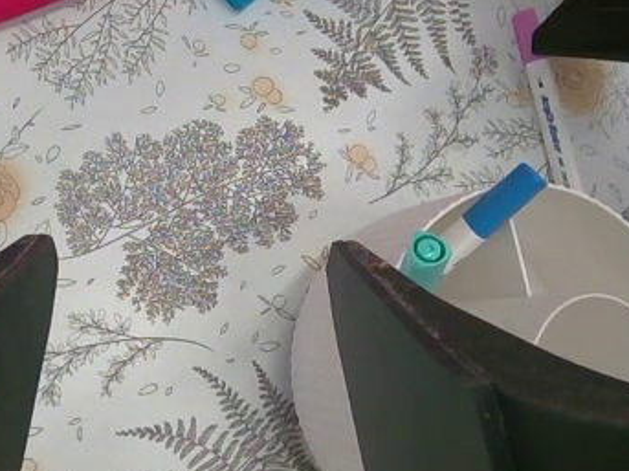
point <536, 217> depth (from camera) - 31.1 centimeters
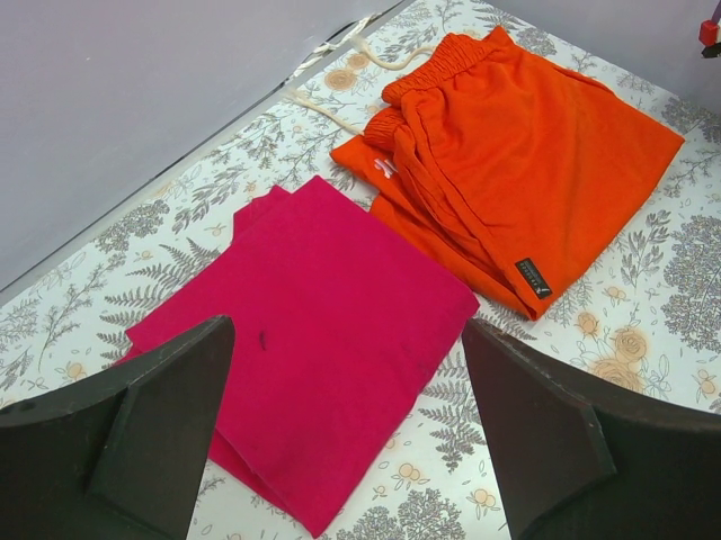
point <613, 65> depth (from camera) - 55.6 centimeters
